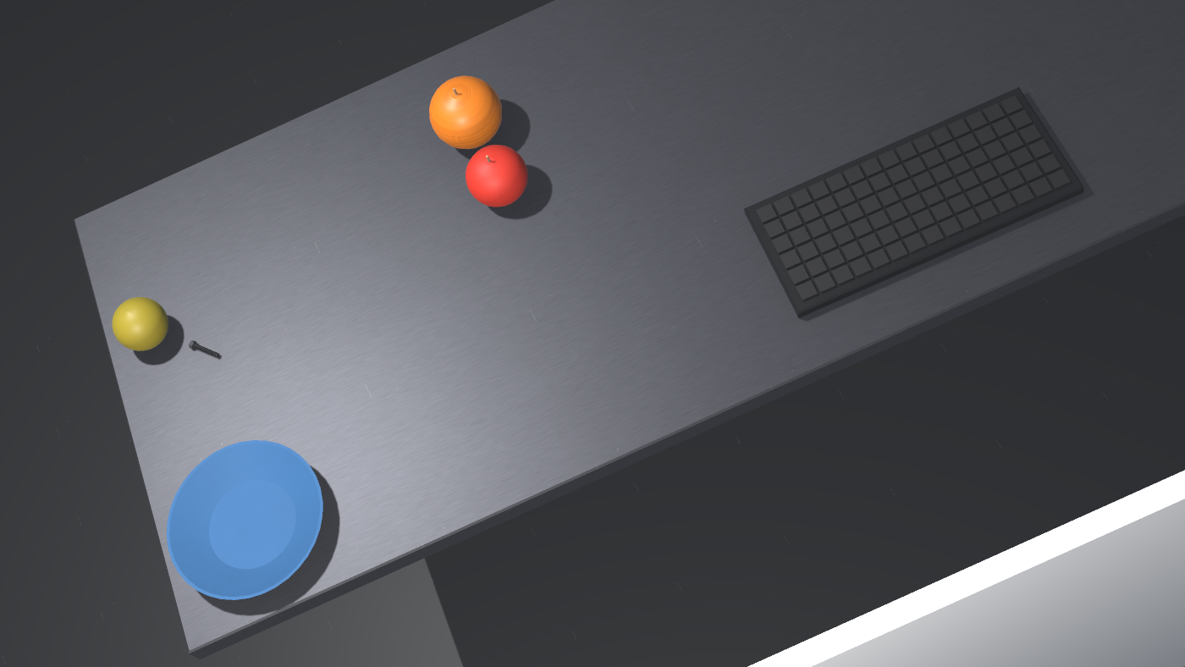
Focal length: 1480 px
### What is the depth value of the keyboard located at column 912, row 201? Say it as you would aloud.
Five feet

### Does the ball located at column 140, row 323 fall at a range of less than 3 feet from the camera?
No

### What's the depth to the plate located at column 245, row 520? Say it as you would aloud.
Five feet

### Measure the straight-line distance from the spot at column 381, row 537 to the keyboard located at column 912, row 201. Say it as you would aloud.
Two feet

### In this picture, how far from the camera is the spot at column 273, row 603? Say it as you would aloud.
Five feet

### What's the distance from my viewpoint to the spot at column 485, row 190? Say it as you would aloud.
Five feet

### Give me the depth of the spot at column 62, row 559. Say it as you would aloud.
Eight feet

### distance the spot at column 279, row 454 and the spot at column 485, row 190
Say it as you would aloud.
One foot

